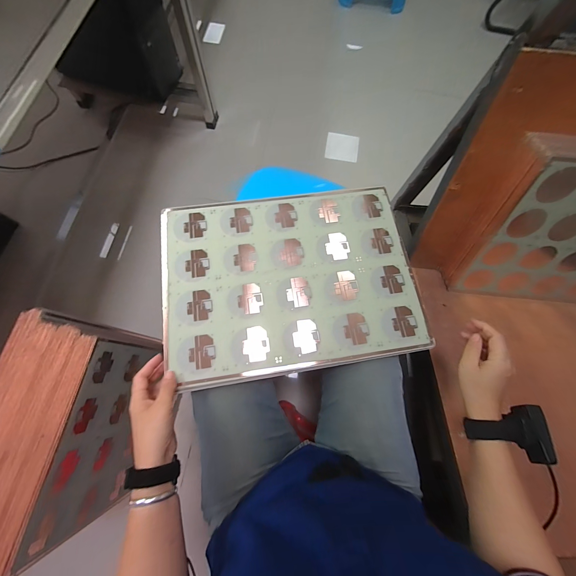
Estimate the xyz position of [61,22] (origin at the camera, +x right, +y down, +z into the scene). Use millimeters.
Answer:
(-380, -445, 443)

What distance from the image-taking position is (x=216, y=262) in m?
0.486

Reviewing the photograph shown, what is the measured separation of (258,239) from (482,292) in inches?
22.74

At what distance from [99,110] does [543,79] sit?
152.4cm

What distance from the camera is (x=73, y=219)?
88.2 cm

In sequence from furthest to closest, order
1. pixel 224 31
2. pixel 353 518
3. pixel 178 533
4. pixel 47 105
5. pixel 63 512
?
pixel 224 31, pixel 47 105, pixel 63 512, pixel 178 533, pixel 353 518

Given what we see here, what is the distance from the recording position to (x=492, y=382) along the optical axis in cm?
37.0

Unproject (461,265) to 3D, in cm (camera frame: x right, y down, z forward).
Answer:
(41.8, -5.4, 63.5)

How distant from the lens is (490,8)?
1328mm

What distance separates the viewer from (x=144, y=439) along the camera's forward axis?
13.64 inches

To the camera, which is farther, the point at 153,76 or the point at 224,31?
the point at 224,31

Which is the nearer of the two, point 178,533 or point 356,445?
point 178,533

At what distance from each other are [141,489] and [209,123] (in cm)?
123.9

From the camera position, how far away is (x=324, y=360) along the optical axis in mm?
446

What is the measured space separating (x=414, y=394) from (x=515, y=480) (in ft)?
1.103

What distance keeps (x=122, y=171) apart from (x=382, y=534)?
48.26 inches

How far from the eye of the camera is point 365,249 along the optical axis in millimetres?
504

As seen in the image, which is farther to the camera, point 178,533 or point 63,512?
point 63,512

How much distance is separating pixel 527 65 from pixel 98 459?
970mm

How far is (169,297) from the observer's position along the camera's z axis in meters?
0.463

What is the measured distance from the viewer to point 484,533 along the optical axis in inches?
13.11

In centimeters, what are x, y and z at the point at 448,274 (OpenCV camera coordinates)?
(40.7, -3.4, 66.9)

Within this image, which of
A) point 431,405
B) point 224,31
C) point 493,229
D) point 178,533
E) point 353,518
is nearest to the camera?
point 353,518
